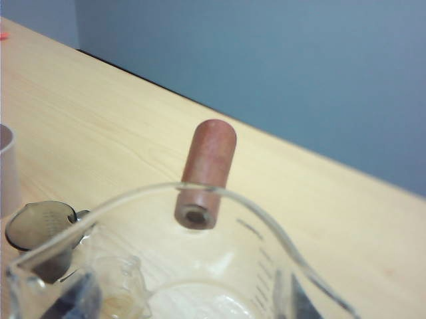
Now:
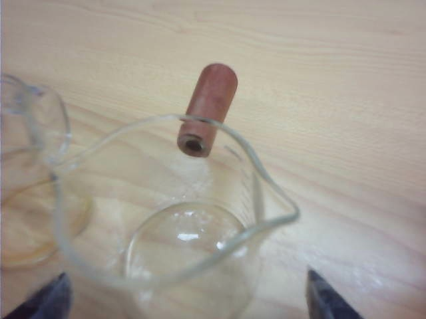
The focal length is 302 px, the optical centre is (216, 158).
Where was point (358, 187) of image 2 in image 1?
out of view
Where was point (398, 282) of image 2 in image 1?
out of view
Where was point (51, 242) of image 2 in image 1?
out of view
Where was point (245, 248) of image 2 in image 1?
out of view
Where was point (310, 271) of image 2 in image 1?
out of view
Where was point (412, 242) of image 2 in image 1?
out of view
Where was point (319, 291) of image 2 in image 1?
on the gripper
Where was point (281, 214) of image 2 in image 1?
out of view
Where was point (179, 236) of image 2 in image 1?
out of view
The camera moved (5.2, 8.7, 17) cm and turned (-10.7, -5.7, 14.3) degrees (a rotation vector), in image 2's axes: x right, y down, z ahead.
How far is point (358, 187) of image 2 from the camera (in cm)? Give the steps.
In image 1: out of view, so can't triangulate
Depth by eye ≈ 14.4 cm
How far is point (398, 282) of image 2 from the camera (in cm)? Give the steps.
In image 1: out of view, so can't triangulate
Depth by eye ≈ 11.5 cm
